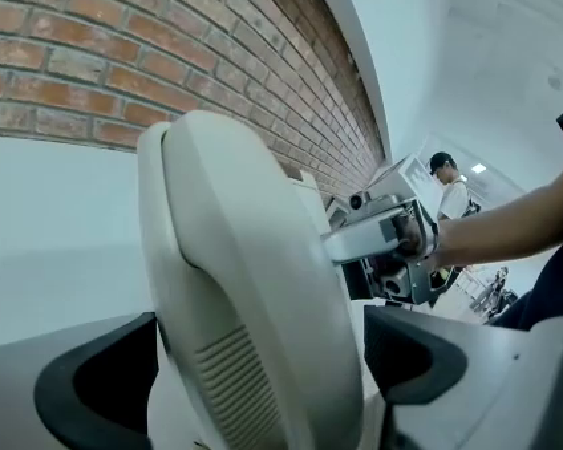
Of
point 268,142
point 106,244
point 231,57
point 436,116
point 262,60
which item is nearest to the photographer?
point 106,244

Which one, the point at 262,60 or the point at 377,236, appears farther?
the point at 262,60

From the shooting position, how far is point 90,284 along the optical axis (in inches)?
6.61

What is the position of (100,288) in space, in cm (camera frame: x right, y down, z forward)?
(-20.6, 7.8, 17.4)

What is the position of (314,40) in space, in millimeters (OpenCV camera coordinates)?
(136, -662, 564)

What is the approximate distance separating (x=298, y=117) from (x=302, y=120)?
1.37 inches

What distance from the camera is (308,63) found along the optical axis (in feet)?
2.04

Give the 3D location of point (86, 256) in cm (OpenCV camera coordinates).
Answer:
(-23.8, 4.4, 18.2)

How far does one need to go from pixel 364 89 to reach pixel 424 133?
1.91 m

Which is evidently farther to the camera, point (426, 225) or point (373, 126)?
point (373, 126)

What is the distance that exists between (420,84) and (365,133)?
0.75 meters

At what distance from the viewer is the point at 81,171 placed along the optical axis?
0.25 metres

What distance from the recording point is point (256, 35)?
42.1cm

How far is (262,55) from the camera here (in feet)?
1.56

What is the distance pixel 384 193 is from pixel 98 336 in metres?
0.26

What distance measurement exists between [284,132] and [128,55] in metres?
0.61

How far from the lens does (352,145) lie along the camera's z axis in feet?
4.57

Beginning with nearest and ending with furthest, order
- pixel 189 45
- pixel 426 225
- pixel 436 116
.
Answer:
1. pixel 426 225
2. pixel 189 45
3. pixel 436 116

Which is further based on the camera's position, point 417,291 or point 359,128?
point 359,128

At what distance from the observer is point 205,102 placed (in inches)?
17.89

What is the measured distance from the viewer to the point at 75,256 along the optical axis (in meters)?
0.17

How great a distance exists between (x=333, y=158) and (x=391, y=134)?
0.68 meters

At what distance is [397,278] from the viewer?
19.1cm
